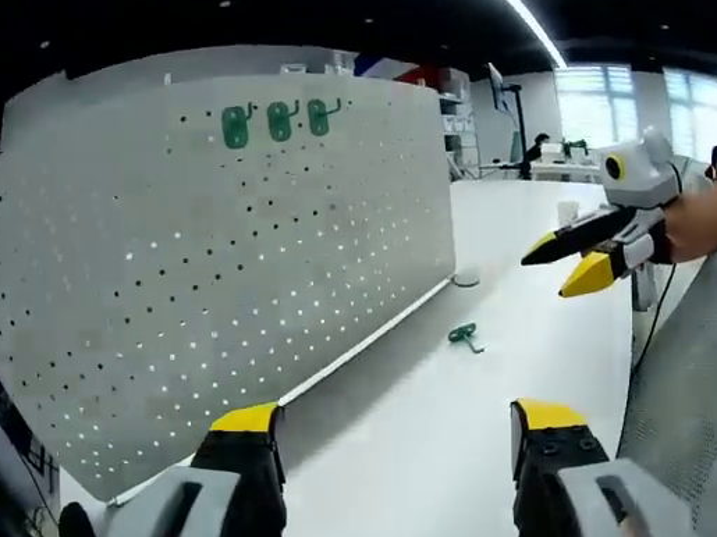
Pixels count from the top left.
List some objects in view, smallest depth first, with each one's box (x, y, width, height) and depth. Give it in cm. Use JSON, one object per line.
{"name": "green hook", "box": [221, 103, 32, 46], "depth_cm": 22.8}
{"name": "green hook", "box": [267, 100, 34, 42], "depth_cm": 26.3}
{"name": "green hook", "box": [308, 97, 34, 39], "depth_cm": 30.0}
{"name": "green hook", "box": [448, 323, 36, 30], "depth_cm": 39.6}
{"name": "computer monitor", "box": [487, 63, 24, 52], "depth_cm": 173.7}

